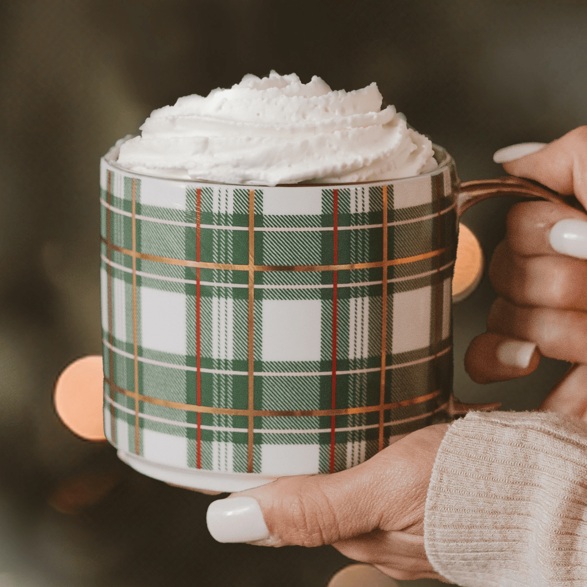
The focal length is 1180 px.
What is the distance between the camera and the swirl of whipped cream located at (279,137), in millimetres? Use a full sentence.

The estimated depth of the swirl of whipped cream located at (279,137) from the camera is 294 mm.

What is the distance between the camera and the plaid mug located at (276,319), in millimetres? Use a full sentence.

The estimated depth of the plaid mug located at (276,319) from the camera is 290 mm.

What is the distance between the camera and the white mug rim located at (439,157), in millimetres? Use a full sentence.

The estimated depth of the white mug rim located at (439,157) from the camera is 322 mm.

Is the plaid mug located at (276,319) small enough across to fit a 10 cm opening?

Yes

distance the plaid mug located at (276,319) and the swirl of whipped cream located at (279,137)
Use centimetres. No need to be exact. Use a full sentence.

Measured point to point, the plaid mug located at (276,319) and the swirl of whipped cream located at (279,137) are 5 cm apart.

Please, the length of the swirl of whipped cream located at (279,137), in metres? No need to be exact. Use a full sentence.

The object referred to as the swirl of whipped cream located at (279,137) is roughly 0.08 m long.

